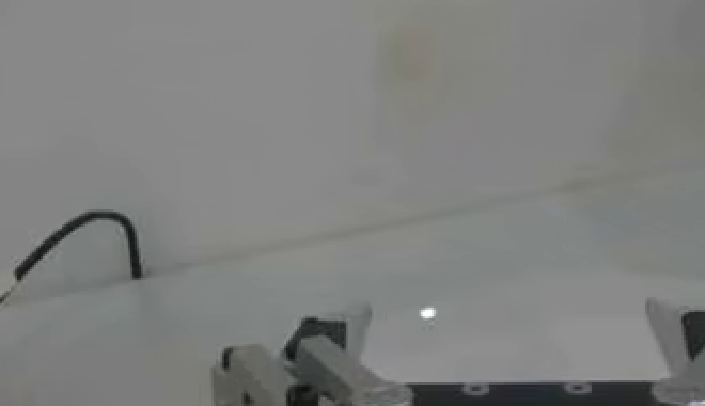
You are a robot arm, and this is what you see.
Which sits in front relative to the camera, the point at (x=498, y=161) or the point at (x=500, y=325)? The point at (x=500, y=325)
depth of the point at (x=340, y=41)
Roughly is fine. ~55 centimetres
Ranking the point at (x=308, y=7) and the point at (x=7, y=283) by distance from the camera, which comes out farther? The point at (x=308, y=7)
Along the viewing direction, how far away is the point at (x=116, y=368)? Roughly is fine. ~50 centimetres
